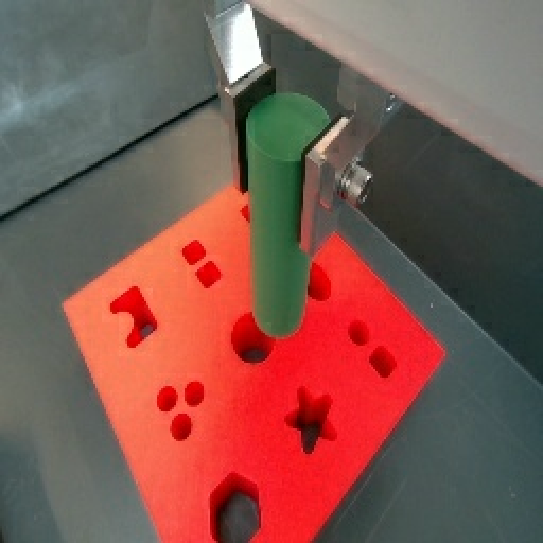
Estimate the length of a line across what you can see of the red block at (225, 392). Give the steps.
True size ≈ 23.0 cm
Opposite edges: (128, 462), (382, 282)
Size in pixels = √((382 − 128)² + (462 − 282)²) = 311 px
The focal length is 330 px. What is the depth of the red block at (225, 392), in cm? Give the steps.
Distance = focal length × true size ÷ size in pixels = 330 × 23.0 ÷ 311 = 24.4 cm
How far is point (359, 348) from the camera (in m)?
0.267
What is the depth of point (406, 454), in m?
0.278
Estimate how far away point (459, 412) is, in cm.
29.7
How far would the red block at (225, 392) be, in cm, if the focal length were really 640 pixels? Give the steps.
Distance = focal length × true size ÷ size in pixels = 640 × 23.0 ÷ 311 = 47.3 cm
